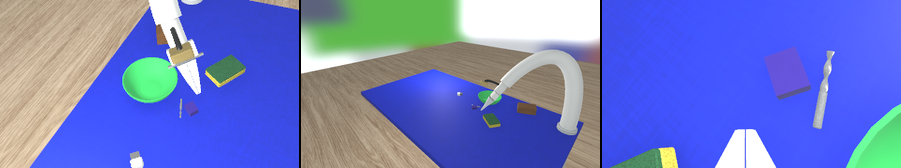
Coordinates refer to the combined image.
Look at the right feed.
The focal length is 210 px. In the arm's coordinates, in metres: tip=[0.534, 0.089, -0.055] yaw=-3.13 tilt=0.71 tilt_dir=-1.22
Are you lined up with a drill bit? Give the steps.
Drill bit: at (823, 93)
Going straight down, the gripper lands at: (748, 131)
Offset right in the image ≈ 0.057 m
Offset up in the image ≈ 0.024 m
Image right, in the arm's axes = (cos(yaw), sin(yaw)) = (cos(-3.13), sin(-3.13)) = (-1.000, -0.012)
Image up, in the arm's axes = (-sin(yaw), cos(yaw)) = (0.012, -1.000)
Move = offset right × image right + offset up × image up = 0.057 × (-1.000, -0.012) + 0.024 × (0.012, -1.000) = (-0.057, -0.025) m
New position = tip + move = (0.534, 0.089) + (-0.057, -0.025) = (0.477, 0.064) m
Distance to move = √((-0.057)² + (-0.025)²) = 0.062 m
Lined up (within 0.02 m)? 0.062 ≥ 0.02, so no
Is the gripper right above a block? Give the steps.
Block: at (787, 73)
Going straight down, the gripper lands at: (748, 131)
Offset right in the image ≈ 0.033 m
Offset up in the image ≈ 0.039 m
Image right, in the arm's axes = (cos(yaw), sin(yaw)) = (cos(-3.13), sin(-3.13)) = (-1.000, -0.012)
Image up, in the arm's axes = (-sin(yaw), cos(yaw)) = (0.012, -1.000)
Move = offset right × image right + offset up × image up = 0.033 × (-1.000, -0.012) + 0.039 × (0.012, -1.000) = (-0.033, -0.039) m
New position = tip + move = (0.534, 0.089) + (-0.033, -0.039) = (0.501, 0.050) m
Distance to move = √((-0.033)² + (-0.039)²) = 0.051 m
Lined up (within 0.02 m)? 0.051 ≥ 0.02, so no
